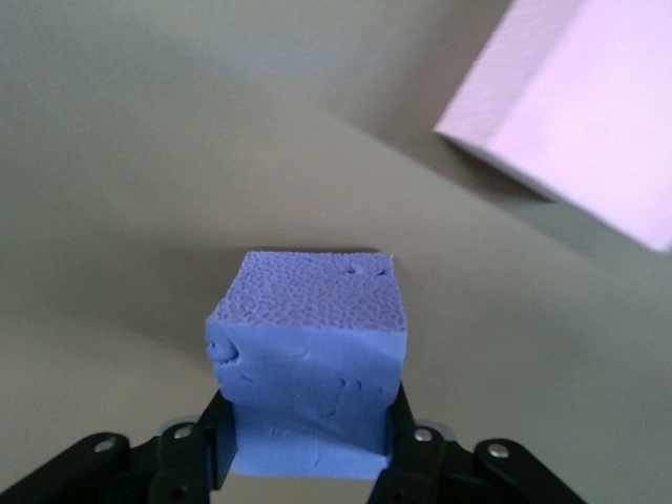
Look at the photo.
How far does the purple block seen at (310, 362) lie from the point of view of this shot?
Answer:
5.0 inches
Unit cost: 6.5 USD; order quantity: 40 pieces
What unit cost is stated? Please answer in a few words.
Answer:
6.5 USD
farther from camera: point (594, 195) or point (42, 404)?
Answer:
point (42, 404)
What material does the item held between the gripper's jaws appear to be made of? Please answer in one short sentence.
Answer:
It appears to be made of foam.
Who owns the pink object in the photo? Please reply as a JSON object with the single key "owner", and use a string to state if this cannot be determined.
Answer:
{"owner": "cannot be determined from the photo"}
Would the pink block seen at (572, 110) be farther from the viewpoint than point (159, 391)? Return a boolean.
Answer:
false
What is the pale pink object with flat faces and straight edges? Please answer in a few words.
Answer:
A pink block.
